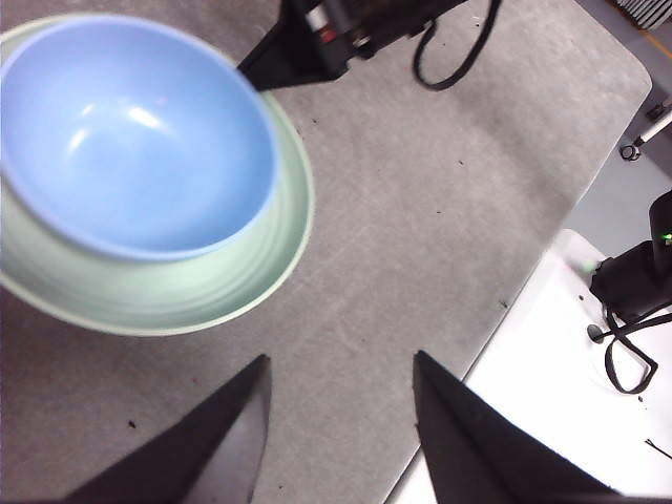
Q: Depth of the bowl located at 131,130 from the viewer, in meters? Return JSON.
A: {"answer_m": 0.286}
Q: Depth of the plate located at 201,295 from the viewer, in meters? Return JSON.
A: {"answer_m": 0.280}
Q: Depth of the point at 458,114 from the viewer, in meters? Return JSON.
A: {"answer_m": 0.549}
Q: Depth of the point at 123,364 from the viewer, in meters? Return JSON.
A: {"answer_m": 0.299}
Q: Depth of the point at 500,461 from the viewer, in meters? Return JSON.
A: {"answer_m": 0.073}
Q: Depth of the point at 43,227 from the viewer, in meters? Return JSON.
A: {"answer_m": 0.245}
